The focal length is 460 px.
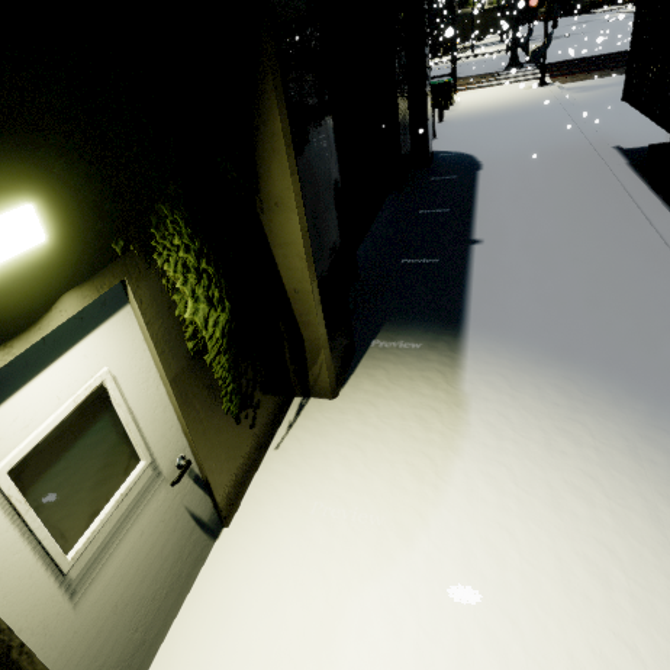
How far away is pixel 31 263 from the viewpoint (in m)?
2.10

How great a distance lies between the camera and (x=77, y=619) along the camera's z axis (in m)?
2.50

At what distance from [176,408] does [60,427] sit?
3.10 feet

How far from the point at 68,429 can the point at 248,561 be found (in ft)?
6.40

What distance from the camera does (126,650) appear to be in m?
2.89

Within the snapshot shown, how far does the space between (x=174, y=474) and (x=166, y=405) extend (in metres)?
0.54

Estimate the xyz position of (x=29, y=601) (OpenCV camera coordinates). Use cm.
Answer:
(-152, 132, 221)

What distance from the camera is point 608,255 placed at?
7198 mm

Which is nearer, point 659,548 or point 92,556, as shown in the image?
point 92,556

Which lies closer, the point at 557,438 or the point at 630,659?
the point at 630,659

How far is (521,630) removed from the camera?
309 cm

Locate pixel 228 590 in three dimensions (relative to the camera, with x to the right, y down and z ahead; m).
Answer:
(-0.82, 1.94, 3.50)

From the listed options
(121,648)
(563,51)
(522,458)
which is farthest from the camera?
(563,51)

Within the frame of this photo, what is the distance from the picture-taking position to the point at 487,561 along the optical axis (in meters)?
3.49

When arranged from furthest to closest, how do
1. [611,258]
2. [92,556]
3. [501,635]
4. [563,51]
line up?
1. [563,51]
2. [611,258]
3. [501,635]
4. [92,556]

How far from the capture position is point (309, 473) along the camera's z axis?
172 inches

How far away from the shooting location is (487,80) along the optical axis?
27.2m

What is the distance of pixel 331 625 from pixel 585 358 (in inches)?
150

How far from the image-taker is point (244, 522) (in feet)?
13.1

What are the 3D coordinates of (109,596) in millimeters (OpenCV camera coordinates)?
(-1365, 1579, 2729)

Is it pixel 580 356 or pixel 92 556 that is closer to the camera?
pixel 92 556

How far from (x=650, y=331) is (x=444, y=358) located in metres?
2.28

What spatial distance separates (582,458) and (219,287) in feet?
11.0
